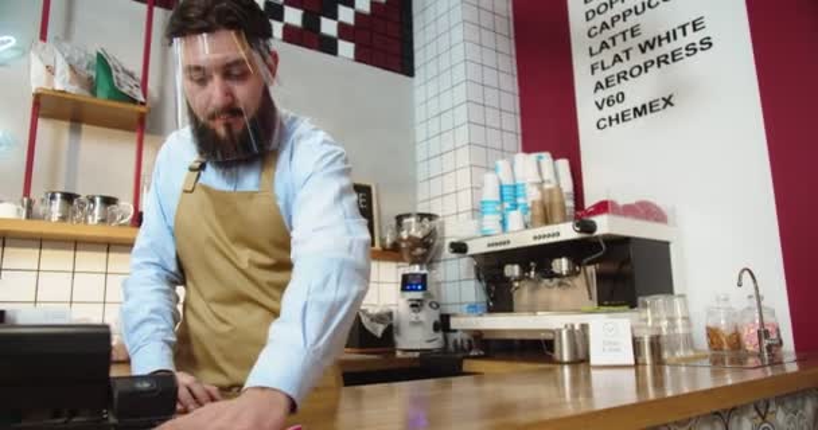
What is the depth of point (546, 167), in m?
2.75
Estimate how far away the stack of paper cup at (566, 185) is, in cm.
278.1
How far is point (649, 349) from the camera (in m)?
1.80
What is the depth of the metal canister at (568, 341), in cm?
203.3
